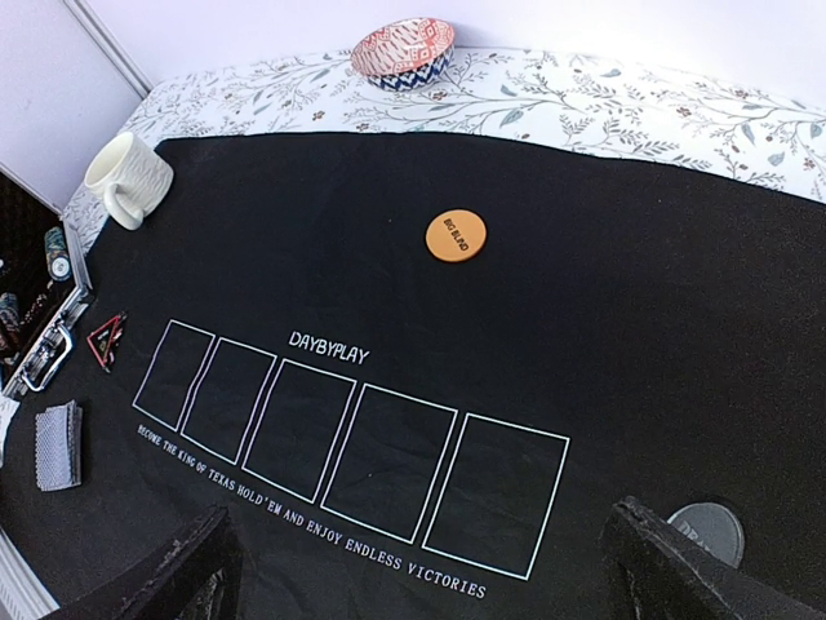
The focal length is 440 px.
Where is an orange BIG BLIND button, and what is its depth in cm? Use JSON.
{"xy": [457, 233], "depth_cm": 34.9}
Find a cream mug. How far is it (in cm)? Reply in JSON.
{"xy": [127, 175], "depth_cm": 43.4}
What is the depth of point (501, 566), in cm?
23.7
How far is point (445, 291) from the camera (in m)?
0.33
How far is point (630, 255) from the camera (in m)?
0.30
